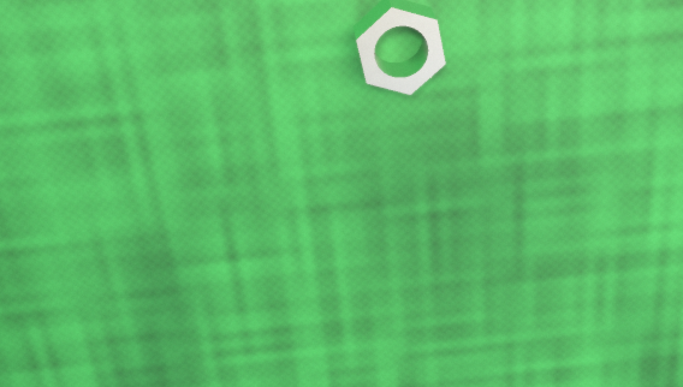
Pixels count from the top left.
1. does the camera sit more than 40 centimetres from the nut at (411, 67)
Reply YES or NO.
NO
2. Estimate how far from the lens the point at (291, 31) is. I need it in centimeters. Round it. Say it as you would aloud.
nineteen centimetres
3. What distance separates the point at (60, 162) from the camera? I need it in centimeters. Round it. Say it as you would aloud.
twenty centimetres
